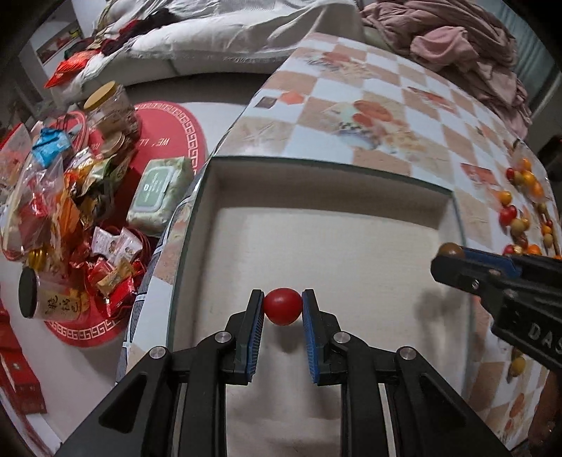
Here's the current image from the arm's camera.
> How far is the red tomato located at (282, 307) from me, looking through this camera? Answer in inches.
The depth of the red tomato located at (282, 307) is 4 in.
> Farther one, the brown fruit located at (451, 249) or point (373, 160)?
Checking the brown fruit located at (451, 249) against point (373, 160), the farther from the camera turns out to be point (373, 160).
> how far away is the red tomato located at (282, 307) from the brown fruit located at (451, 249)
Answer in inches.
A string stretched from the brown fruit located at (451, 249) to the red tomato located at (282, 307) would measure 4 in.
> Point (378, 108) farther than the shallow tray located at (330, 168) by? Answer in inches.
The depth of point (378, 108) minus the depth of the shallow tray located at (330, 168) comes out to 3 in.
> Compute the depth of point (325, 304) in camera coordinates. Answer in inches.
The z-distance from the camera to point (325, 304) is 6 in.
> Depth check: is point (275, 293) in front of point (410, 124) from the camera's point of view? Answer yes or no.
Yes.
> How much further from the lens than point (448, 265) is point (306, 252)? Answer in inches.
Point (306, 252) sits deeper in the scene than point (448, 265), by 2 in.
